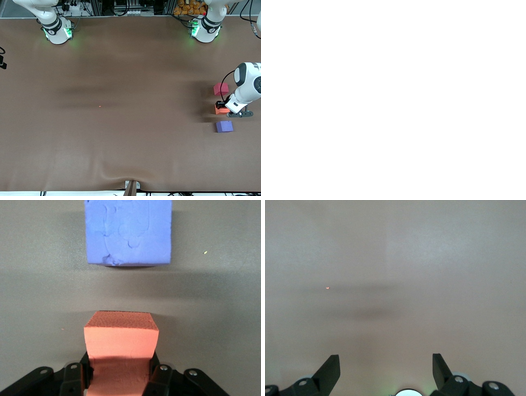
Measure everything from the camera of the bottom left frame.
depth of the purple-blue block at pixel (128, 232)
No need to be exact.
11 centimetres
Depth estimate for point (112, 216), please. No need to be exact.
11 centimetres
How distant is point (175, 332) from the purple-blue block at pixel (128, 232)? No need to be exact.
12 centimetres
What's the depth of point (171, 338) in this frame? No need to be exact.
18 centimetres
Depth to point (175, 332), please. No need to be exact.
18 centimetres
